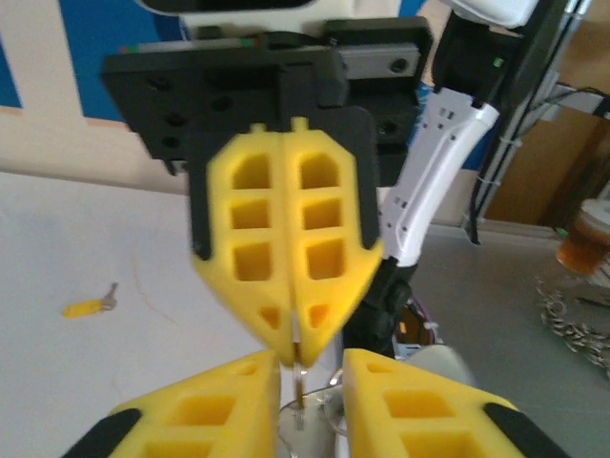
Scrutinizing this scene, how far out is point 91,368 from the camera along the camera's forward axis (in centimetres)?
44.2

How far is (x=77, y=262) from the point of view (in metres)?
0.575

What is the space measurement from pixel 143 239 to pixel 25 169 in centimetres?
36.5

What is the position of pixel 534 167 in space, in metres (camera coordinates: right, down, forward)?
(0.572, -0.152, 0.930)

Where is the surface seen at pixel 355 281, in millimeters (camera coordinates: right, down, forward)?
(13, 14, 99)

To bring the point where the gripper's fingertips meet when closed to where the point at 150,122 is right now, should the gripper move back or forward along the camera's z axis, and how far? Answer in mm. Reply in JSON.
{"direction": "forward", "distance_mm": 27}

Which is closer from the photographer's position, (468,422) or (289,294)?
(468,422)

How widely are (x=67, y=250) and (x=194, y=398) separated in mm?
633

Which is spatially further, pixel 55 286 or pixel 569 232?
pixel 569 232

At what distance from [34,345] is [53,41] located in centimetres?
50.3

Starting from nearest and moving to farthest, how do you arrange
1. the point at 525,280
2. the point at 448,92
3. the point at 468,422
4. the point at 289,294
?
the point at 468,422
the point at 289,294
the point at 448,92
the point at 525,280

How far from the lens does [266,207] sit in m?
0.101

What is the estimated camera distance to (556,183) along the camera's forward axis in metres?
0.958

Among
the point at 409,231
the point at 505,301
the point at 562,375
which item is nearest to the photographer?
the point at 409,231

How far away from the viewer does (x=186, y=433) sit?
59mm

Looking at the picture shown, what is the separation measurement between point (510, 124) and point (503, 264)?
25.7 centimetres

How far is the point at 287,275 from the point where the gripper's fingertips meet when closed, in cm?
2.4

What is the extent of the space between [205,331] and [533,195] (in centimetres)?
90.2

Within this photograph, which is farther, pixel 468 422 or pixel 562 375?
pixel 562 375

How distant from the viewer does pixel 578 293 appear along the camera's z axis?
24.31 inches

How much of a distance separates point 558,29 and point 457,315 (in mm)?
403

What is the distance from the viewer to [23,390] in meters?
0.412

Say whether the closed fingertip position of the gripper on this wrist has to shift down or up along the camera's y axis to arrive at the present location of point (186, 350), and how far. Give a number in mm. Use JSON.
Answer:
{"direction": "down", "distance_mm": 121}

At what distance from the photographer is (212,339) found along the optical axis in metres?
0.497

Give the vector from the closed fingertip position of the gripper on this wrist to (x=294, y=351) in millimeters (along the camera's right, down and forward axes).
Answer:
(-4, -3, 4)

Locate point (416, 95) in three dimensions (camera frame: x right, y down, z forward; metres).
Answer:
(0.040, -0.048, 0.134)

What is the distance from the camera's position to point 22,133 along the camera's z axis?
2.389 ft
